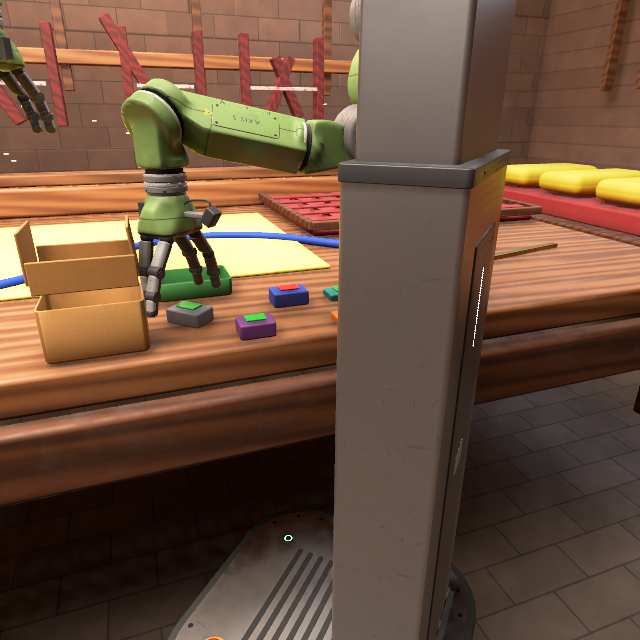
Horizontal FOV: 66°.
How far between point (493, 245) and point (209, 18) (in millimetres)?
2628

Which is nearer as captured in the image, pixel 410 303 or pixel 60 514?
pixel 410 303

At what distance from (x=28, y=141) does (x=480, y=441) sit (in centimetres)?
258.1

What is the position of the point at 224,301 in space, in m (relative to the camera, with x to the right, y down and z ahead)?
(-0.179, -0.035, 0.931)

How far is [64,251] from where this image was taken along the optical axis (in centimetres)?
72.4

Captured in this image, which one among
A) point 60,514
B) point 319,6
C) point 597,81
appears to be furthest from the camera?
point 597,81

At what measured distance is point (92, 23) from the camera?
2.457m

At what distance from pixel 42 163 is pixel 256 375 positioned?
2444 millimetres

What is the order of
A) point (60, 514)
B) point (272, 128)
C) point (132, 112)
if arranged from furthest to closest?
point (60, 514) → point (272, 128) → point (132, 112)

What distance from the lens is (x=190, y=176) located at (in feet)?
5.978

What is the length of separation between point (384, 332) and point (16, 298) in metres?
0.788

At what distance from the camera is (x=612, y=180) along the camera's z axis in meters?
2.085

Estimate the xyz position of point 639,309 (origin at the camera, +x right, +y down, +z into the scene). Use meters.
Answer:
(0.661, -0.022, 1.027)

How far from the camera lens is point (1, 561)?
1252 millimetres

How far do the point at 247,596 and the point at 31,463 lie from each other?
454 millimetres

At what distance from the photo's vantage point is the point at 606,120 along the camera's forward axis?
297.8 centimetres

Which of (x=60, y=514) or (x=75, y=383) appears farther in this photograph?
(x=60, y=514)

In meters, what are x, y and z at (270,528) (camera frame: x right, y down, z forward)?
(-0.103, 0.433, 1.030)

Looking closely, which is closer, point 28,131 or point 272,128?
point 272,128

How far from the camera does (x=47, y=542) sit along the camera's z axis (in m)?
1.309

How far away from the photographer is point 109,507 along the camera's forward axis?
1.426 m

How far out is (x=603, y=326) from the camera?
0.978m

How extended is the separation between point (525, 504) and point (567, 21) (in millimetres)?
3124
